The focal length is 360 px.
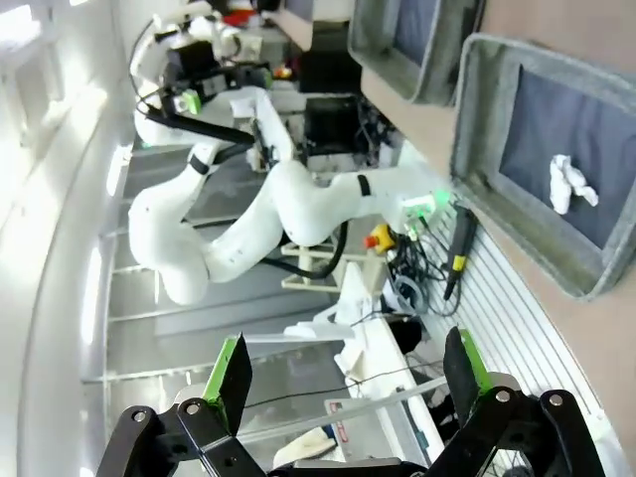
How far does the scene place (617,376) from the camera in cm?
30.8

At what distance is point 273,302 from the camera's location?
323.3cm

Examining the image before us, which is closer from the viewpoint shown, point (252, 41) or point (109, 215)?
point (252, 41)

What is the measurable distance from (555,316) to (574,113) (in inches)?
10.38

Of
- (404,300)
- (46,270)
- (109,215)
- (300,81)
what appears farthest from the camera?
(109,215)

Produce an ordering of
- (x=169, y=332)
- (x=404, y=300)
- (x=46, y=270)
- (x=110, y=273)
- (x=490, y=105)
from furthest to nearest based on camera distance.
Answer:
(x=110, y=273) > (x=169, y=332) > (x=46, y=270) > (x=404, y=300) > (x=490, y=105)

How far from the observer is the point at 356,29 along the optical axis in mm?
660

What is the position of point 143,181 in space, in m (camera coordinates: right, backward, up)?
(-2.417, -4.468, 0.892)

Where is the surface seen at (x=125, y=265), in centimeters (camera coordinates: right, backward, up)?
(-197.0, -328.3, -18.9)

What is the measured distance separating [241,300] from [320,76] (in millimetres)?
2134

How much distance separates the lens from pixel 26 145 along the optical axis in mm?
1953

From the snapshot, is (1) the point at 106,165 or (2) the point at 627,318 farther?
(1) the point at 106,165

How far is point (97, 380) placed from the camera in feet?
7.687

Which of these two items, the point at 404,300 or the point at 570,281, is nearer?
the point at 570,281

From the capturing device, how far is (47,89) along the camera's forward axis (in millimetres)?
2281

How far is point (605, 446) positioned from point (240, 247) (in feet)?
2.750

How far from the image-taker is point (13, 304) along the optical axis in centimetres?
158.4

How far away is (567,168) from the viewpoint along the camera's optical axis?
33.5 cm

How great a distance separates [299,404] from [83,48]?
444.2 centimetres

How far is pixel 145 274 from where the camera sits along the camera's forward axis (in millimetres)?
3239

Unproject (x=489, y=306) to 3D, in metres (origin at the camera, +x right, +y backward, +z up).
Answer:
(0.371, -0.736, -0.132)

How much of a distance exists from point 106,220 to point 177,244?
364.2cm

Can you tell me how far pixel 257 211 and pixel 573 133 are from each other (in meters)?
0.656
